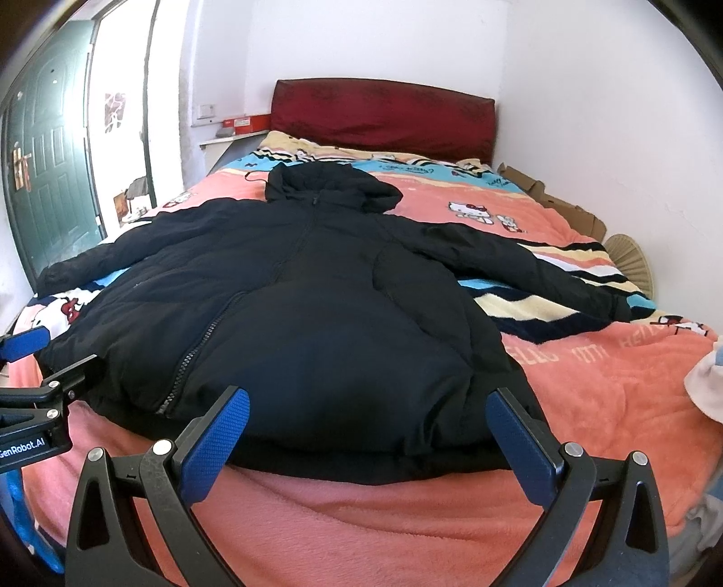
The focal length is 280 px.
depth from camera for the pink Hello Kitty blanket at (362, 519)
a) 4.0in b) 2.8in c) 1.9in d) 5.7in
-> d
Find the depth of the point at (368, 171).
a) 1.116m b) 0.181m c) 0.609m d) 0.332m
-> a
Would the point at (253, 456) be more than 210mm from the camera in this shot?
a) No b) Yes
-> a
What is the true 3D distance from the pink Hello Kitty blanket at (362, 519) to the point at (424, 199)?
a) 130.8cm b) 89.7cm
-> b
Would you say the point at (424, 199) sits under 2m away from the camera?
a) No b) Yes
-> b
